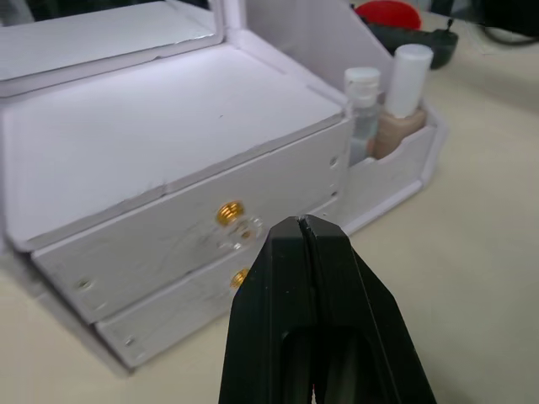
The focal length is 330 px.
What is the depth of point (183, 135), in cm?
15.9
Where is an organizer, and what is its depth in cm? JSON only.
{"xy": [113, 216], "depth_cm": 12.5}
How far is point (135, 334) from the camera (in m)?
0.168
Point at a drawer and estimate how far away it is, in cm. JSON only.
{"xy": [119, 261], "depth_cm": 13.7}
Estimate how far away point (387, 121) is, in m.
0.249
